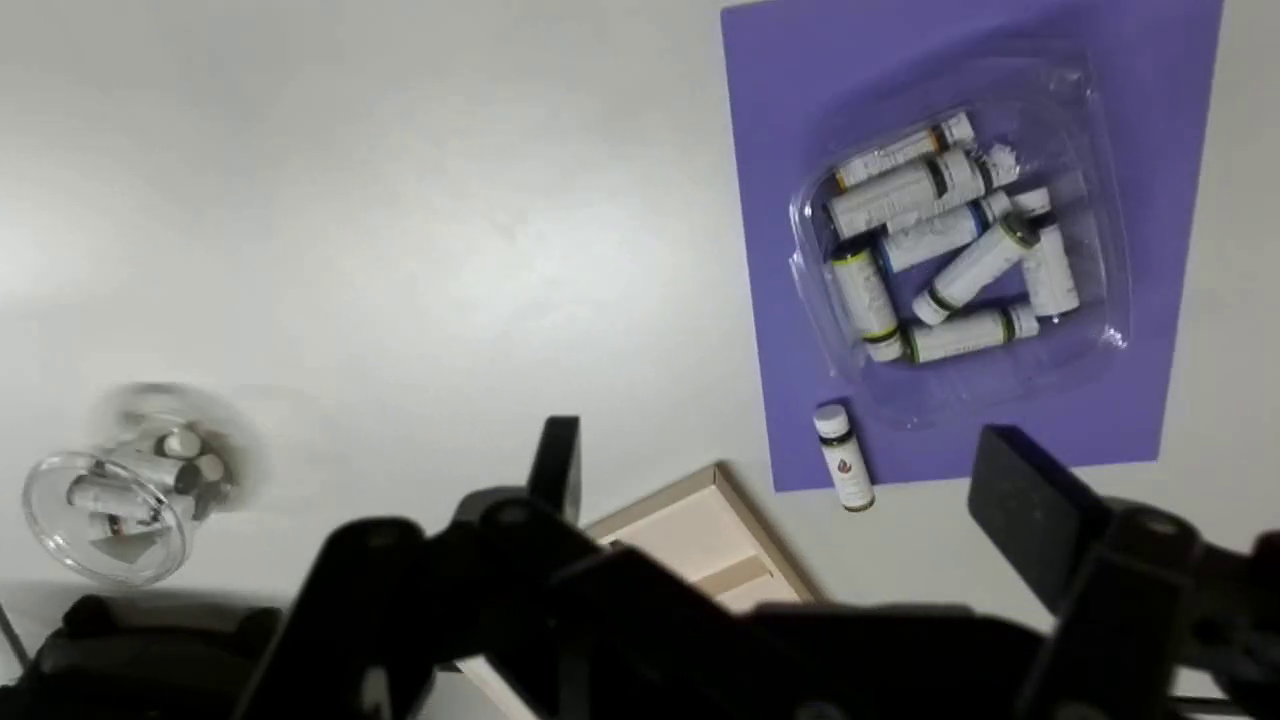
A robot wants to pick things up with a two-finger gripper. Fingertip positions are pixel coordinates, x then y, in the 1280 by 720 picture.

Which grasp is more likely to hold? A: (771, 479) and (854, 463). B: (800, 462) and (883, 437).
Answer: B

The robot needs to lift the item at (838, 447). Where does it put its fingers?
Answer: [[811, 460], [873, 443]]

